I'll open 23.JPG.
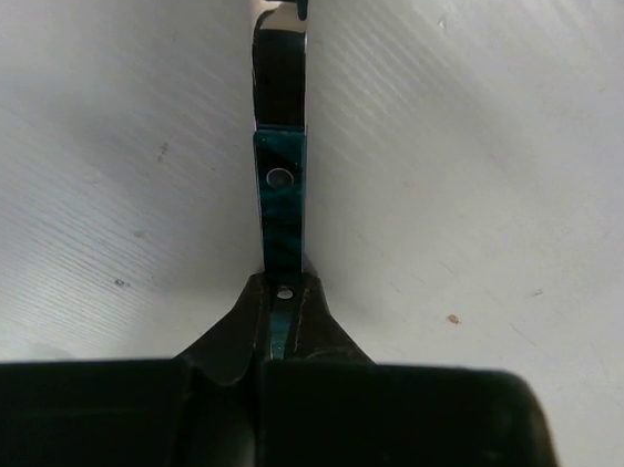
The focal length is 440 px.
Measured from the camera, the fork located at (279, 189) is 11.3 cm away.
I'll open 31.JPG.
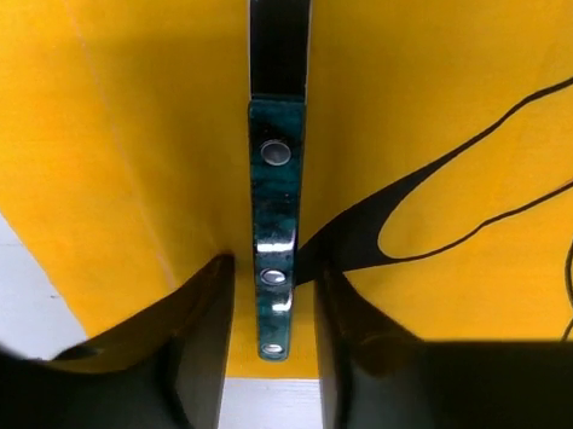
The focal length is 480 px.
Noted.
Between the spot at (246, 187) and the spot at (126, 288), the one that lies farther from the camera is the spot at (126, 288).
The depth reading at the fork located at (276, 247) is 12.8 cm.
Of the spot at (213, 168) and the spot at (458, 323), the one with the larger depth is the spot at (458, 323).
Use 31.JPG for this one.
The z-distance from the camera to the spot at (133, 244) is 14.3 cm.
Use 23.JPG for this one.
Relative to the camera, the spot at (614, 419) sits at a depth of 21.3 cm.
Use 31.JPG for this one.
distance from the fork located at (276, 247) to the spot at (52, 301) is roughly 9.6 cm
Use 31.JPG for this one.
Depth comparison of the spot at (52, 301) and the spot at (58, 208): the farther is the spot at (52, 301).
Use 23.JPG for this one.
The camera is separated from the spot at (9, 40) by 9.6 cm.
